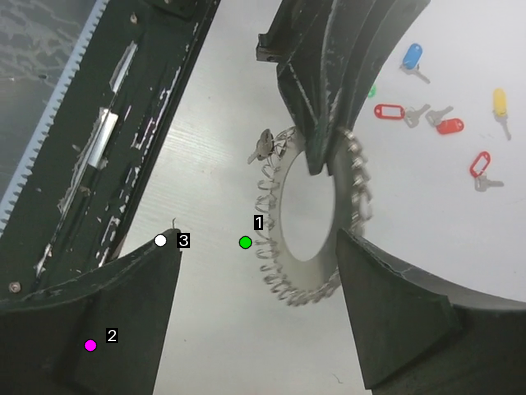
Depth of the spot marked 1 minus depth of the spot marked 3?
The gap is 28.4 cm.
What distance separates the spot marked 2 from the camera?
About 6.9 cm.
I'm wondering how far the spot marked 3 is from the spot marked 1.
approx 28.7 cm
